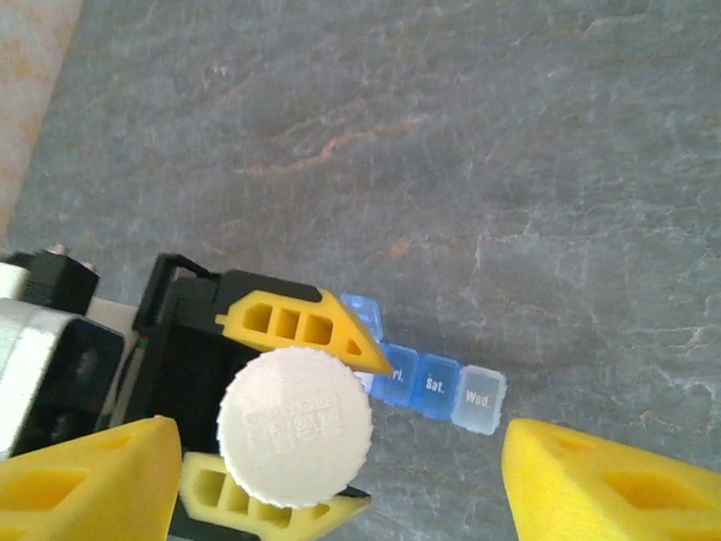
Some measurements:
1. Relative to my fingertips, how far to the side is the ribbed cap at (294, 428) in meters?
left: 0.013
2. How far forward of the tool tip is the ribbed cap at (294, 428), along the tool axis in meters? Just the number.
0.024
